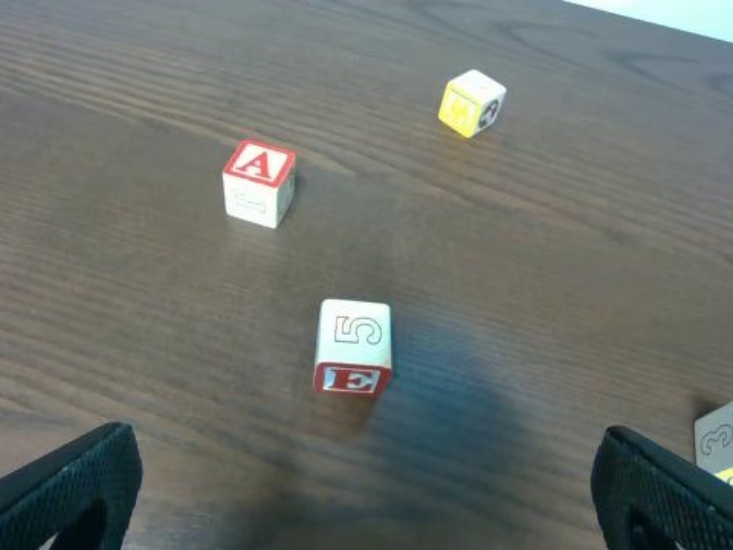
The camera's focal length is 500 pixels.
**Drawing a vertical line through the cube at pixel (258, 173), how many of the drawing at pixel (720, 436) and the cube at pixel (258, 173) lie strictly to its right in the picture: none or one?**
one

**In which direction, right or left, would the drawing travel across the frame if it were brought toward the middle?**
left

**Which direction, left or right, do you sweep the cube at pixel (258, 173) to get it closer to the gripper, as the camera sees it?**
right

